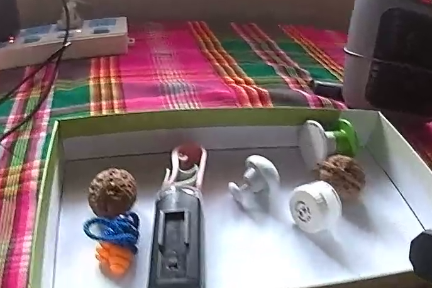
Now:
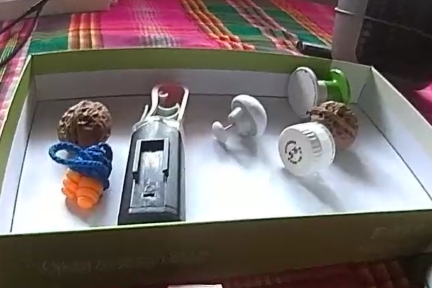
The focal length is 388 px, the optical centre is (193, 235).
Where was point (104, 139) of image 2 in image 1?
[131, 207]
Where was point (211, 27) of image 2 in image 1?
[226, 68]
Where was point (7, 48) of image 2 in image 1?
[31, 98]
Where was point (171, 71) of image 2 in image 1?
[190, 130]
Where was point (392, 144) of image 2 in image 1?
[398, 189]
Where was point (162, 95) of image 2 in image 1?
[182, 158]
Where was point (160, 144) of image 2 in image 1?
[181, 215]
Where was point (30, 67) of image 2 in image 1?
[58, 132]
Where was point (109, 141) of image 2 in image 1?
[135, 207]
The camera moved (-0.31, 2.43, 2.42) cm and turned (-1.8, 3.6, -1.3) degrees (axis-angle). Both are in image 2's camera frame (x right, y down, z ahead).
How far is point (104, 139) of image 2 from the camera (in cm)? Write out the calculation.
Same point in image 1: (131, 207)
Lens distortion: small
Without the rotation = (131, 207) rotated by (1.8, -3.6, 1.3) degrees = (106, 193)
Shift in y = 193 - 139 = 54 px
Pixels from centre = 193 - 235 = -42 px
Depth = (focal length × move down - pixels from centre × move ahead) / shift = (388 × 2.43 - (-42) × 2.42) / 54 = (942.84 - (-101.64)) / 54 = 1044.48 / 54 = 19.3 cm
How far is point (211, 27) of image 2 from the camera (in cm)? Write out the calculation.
Same point in image 1: (226, 68)
Lens distortion: too large to triangulate
Estimated depth ≈ 35.3 cm
